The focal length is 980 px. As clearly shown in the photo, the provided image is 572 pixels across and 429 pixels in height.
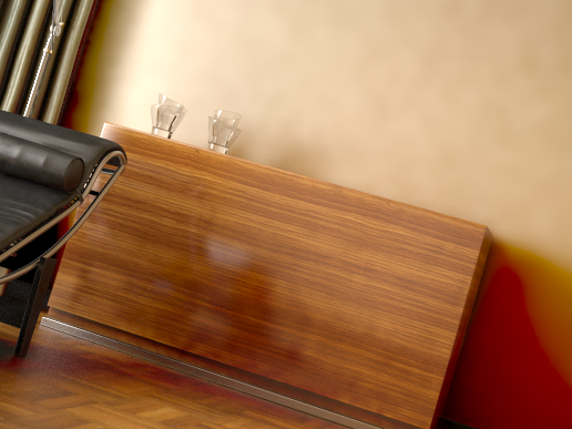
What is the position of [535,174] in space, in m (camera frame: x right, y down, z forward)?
(1.07, -0.17, 4.14)

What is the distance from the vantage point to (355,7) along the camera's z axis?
444 centimetres

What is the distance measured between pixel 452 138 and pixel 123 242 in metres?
1.48

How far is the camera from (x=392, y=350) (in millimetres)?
3785

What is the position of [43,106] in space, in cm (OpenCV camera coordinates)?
(-110, -49, 454)

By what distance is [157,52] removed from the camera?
467cm

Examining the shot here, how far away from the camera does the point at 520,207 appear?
415cm

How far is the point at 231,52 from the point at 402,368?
1724mm

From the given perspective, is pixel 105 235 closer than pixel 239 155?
Yes

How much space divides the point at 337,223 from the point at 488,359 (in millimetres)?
898

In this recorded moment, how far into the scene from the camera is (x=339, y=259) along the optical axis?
3.88 m

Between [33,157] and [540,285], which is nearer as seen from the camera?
[33,157]

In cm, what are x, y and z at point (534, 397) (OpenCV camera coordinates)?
(104, 76, 405)

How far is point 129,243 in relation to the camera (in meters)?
4.12

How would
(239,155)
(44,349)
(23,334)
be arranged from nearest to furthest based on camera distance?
(23,334)
(44,349)
(239,155)

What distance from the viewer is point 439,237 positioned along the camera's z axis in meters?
3.78

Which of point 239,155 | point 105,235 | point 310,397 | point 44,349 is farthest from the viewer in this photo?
point 239,155

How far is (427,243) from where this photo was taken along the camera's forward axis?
3.79 metres

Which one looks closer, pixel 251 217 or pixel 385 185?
pixel 251 217

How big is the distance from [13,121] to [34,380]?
3.59 feet

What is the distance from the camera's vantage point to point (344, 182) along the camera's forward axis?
172 inches

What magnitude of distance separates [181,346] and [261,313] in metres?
0.36

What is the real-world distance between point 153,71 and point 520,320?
205 centimetres
